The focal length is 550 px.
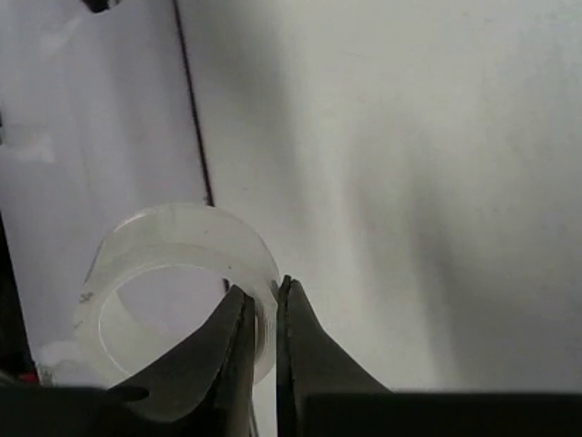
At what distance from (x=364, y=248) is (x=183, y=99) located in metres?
0.17

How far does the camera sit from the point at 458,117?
21.3 cm

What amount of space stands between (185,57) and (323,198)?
14.9cm

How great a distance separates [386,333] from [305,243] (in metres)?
0.07

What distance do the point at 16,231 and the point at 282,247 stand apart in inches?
24.47

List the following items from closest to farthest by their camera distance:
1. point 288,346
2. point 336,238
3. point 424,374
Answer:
point 288,346, point 424,374, point 336,238

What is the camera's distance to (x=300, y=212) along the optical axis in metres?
0.29

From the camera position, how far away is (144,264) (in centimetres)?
12.5

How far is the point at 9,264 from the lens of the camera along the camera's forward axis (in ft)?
3.24

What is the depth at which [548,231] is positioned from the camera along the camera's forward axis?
0.19 m

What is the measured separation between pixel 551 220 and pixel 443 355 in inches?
3.10

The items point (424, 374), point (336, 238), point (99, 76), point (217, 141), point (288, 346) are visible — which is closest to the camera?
point (288, 346)

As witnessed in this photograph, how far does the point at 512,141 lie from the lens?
198 millimetres

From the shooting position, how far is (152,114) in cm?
40.2

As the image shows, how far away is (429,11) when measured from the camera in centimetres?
21.6

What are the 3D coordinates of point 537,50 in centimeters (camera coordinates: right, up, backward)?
(8.3, 5.7, -18.6)

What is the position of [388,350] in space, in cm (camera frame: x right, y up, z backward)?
(4.6, -6.3, -26.1)

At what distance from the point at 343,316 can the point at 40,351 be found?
668 mm

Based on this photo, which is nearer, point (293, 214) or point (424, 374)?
point (424, 374)

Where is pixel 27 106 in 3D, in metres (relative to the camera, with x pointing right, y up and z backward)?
(-0.310, 0.131, -0.650)

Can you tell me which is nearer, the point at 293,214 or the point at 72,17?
the point at 293,214

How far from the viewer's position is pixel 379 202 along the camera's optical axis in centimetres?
25.1
